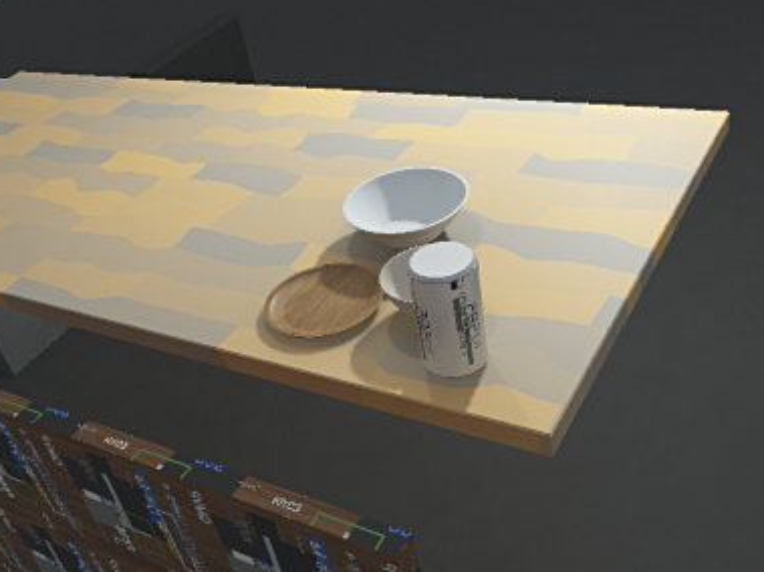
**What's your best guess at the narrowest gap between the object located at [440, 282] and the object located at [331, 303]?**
0.08 m.

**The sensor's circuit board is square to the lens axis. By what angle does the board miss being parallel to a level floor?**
55 deg.

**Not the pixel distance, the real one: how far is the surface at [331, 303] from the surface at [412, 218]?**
0.19 m.

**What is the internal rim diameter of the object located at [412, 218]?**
0.15 m.

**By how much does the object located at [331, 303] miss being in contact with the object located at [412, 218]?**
0.04 m.

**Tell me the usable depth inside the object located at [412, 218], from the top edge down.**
0.05 m.

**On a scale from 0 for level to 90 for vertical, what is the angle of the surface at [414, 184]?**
51 deg.

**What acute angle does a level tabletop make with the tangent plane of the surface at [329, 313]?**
0 deg.

